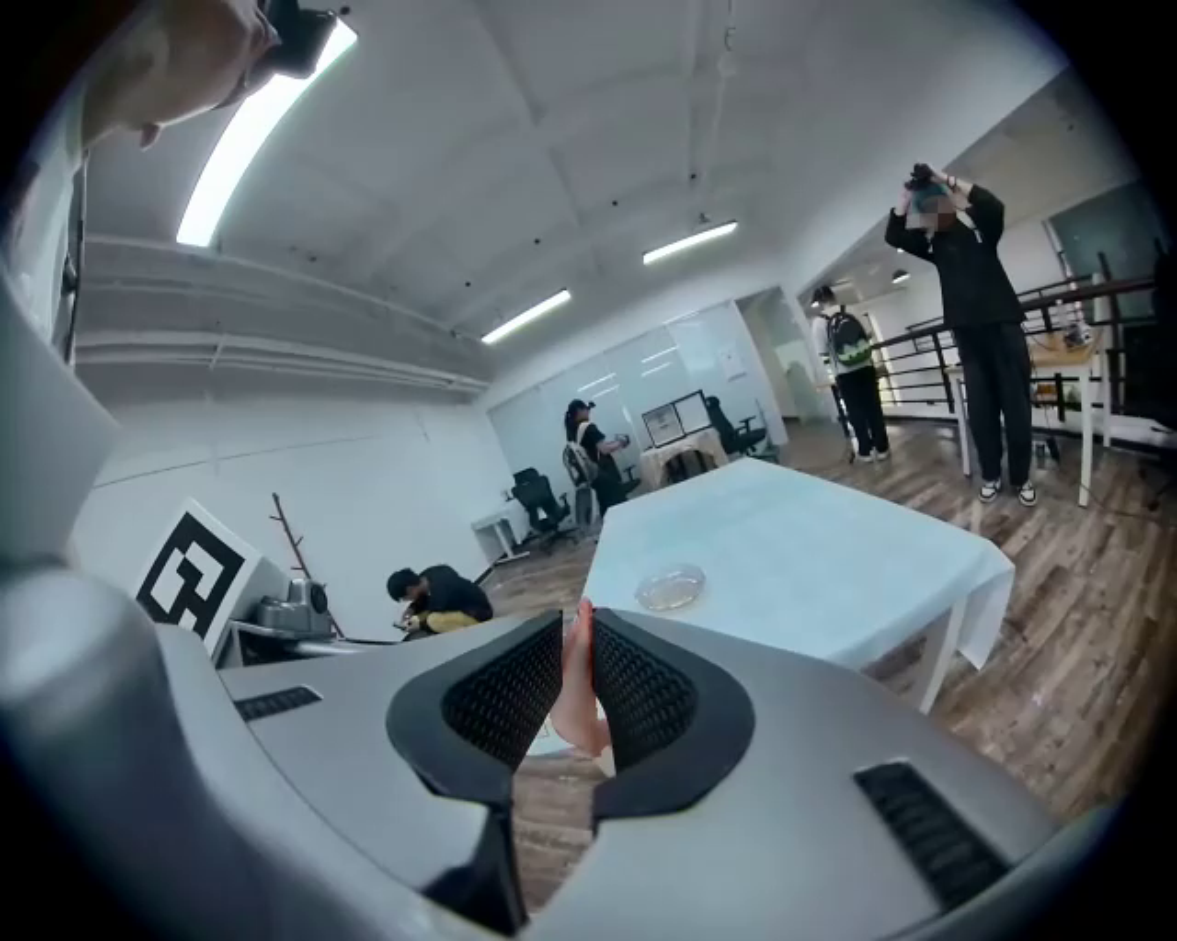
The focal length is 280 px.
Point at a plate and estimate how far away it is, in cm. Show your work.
Position in the image: (672, 590)
Edges: (636, 601), (705, 578)
Span in pixels = sqrt((705 - 636)**2 + (601 - 578)**2) = 73 px
Physical span ~ 15.3 cm
Depth = focal length * physical span / span in pixels = 280 * 15.3 / 73 = 58.7 cm
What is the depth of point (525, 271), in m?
3.163
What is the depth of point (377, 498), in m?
2.277
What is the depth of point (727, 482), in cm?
109.3
